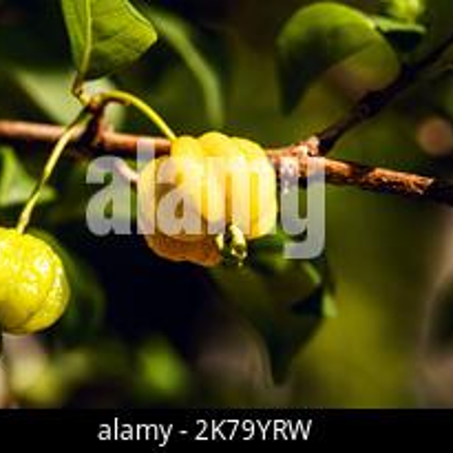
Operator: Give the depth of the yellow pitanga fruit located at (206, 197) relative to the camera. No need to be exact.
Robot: About 300 millimetres
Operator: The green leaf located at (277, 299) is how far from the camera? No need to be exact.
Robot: About 363 millimetres
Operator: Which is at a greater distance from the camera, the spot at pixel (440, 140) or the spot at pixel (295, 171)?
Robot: The spot at pixel (440, 140)
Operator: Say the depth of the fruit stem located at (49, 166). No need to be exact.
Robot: About 321 millimetres
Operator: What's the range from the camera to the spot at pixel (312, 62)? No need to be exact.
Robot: About 359 millimetres
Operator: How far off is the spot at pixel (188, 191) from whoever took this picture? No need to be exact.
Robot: About 301 millimetres
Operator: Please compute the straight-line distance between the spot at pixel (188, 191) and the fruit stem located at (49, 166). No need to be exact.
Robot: About 32 millimetres
